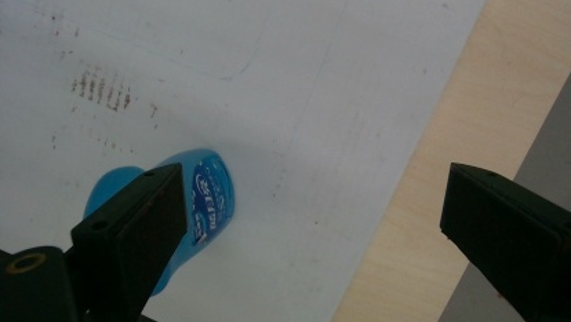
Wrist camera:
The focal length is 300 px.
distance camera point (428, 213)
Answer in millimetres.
~330 millimeters
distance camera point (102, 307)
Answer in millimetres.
~64 millimeters
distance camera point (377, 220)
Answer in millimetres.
~330 millimeters
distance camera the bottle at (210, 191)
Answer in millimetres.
~270 millimeters
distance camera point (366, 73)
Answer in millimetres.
~312 millimeters
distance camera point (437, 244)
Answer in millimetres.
~333 millimeters
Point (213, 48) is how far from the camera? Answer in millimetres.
~323 millimeters
